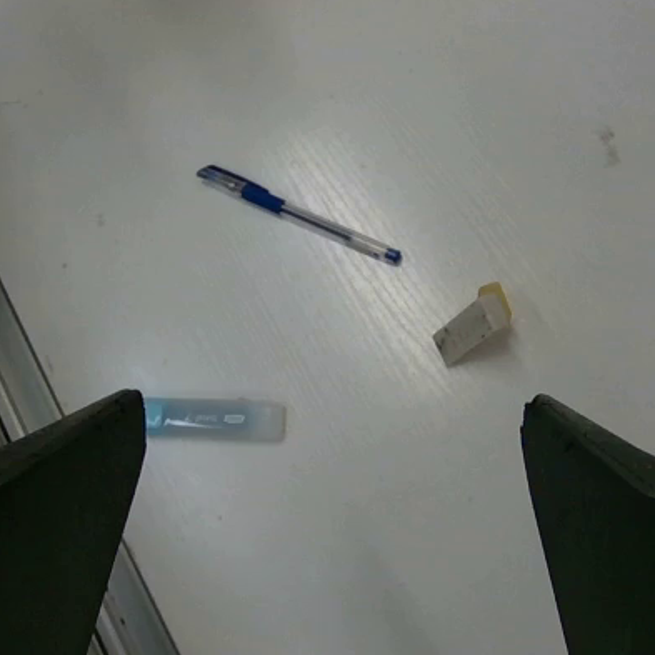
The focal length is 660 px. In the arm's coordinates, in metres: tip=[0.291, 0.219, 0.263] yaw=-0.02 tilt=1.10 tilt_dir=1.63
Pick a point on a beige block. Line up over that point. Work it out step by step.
Beige block: pixel (475, 325)
Going straight down, the gripper lands at: (414, 446)
Error right in the image ≈ 0.037 m
Error up in the image ≈ 0.063 m
Image right, in the arm's axes = (cos(yaw), sin(yaw)) = (cos(-0.02), sin(-0.02)) = (1.000, -0.020)
Image up, in the arm's axes = (-sin(yaw), cos(yaw)) = (0.020, 1.000)
Move = error right × image right + error up × image up = 0.037 × (1.000, -0.020) + 0.063 × (0.020, 1.000) = (0.038, 0.062) m
Goal = tip + move = (0.291, 0.219) + (0.038, 0.062) = (0.329, 0.281) m
Distance to move = √(0.038² + 0.062²) = 0.073 m
Lined up before the move (within 0.02 m)? 0.073 ≥ 0.02, so no
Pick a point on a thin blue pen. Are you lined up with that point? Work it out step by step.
Thin blue pen: pixel (299, 219)
Going straight down, the gripper lands at: (414, 446)
Error right in the image ≈ -0.072 m
Error up in the image ≈ 0.146 m
Image right, in the arm's axes = (cos(yaw), sin(yaw)) = (cos(-0.02), sin(-0.02)) = (1.000, -0.020)
Image up, in the arm's axes = (-sin(yaw), cos(yaw)) = (0.020, 1.000)
Move = error right × image right + error up × image up = -0.072 × (1.000, -0.020) + 0.146 × (0.020, 1.000) = (-0.069, 0.147) m
Goal = tip + move = (0.291, 0.219) + (-0.069, 0.147) = (0.222, 0.366) m
Distance to move = √((-0.069)² + 0.147²) = 0.162 m
Lined up (within 0.02 m)? 0.162 ≥ 0.02, so no
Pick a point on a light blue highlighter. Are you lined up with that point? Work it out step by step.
Light blue highlighter: pixel (214, 415)
Going straight down, the gripper lands at: (414, 446)
Error right in the image ≈ -0.121 m
Error up in the image ≈ 0.019 m
Image right, in the arm's axes = (cos(yaw), sin(yaw)) = (cos(-0.02), sin(-0.02)) = (1.000, -0.020)
Image up, in the arm's axes = (-sin(yaw), cos(yaw)) = (0.020, 1.000)
Move = error right × image right + error up × image up = -0.121 × (1.000, -0.020) + 0.019 × (0.020, 1.000) = (-0.121, 0.021) m
Goal = tip + move = (0.291, 0.219) + (-0.121, 0.021) = (0.170, 0.240) m
Distance to move = √((-0.121)² + 0.021²) = 0.123 m
Lined up (within 0.02 m)? 0.123 ≥ 0.02, so no
